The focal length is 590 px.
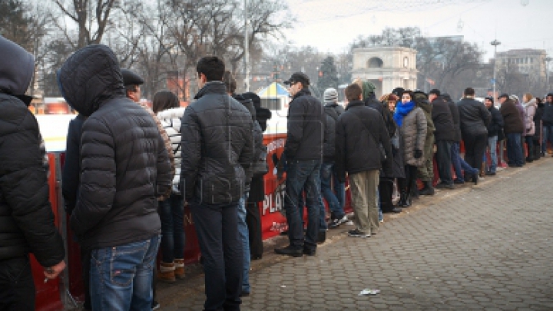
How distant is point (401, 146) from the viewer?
33.2 ft

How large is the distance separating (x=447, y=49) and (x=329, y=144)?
57186 millimetres

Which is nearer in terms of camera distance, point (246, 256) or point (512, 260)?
point (246, 256)

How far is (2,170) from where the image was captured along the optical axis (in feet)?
8.79

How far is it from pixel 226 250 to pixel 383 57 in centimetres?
3845

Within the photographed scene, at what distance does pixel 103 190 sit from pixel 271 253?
13.3ft

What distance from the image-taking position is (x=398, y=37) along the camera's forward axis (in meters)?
45.9

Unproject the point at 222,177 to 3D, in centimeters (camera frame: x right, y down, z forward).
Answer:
(-41, 17, 447)

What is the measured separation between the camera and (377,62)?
3881 cm

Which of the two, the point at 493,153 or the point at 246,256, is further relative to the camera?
the point at 493,153

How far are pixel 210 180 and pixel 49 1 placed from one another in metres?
26.6

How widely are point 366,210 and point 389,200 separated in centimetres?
167

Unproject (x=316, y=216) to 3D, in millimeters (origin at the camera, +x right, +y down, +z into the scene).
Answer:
(463, 706, 6766)

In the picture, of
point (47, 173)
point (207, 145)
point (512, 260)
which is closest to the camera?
point (47, 173)

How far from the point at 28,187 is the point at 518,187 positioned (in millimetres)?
11498

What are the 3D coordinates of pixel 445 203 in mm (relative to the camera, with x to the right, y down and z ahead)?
(2971, 849, 10328)

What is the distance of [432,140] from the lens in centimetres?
1102

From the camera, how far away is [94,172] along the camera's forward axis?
299 cm

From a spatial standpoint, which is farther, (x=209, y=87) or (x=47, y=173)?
(x=209, y=87)

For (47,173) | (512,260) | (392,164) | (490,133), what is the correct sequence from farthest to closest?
(490,133), (392,164), (512,260), (47,173)

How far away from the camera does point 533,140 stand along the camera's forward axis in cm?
1836

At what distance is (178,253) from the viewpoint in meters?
5.83

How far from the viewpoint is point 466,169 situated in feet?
41.1
